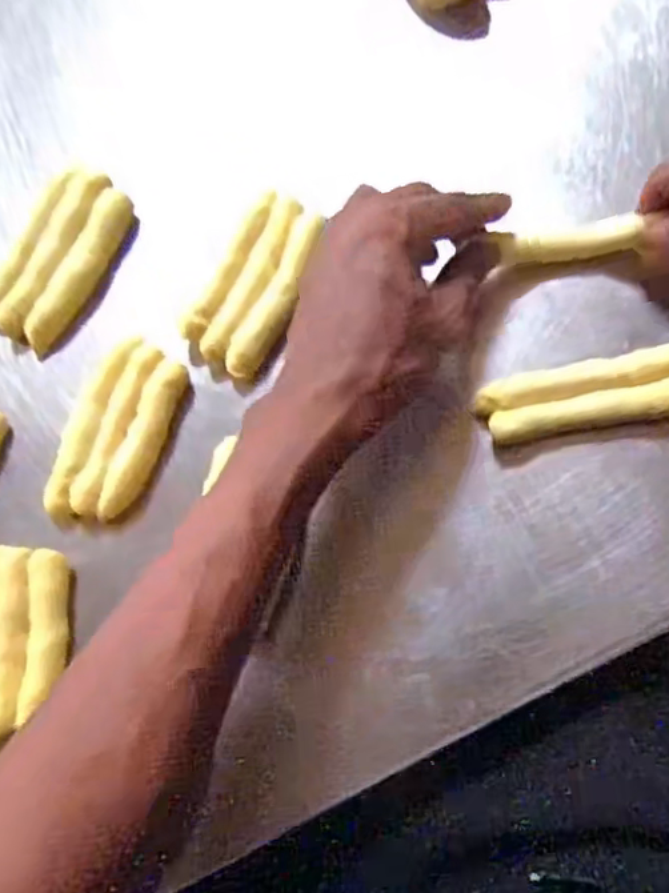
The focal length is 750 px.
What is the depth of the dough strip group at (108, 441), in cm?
41.8
